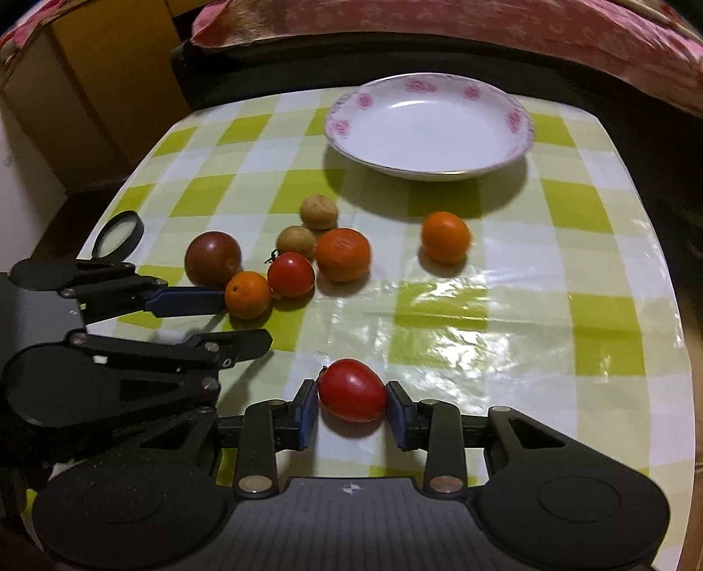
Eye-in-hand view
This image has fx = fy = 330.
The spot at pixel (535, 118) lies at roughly 26.2 cm from the camera.
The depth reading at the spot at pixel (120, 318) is 22.3 cm.
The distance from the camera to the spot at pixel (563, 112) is 26.0 cm.
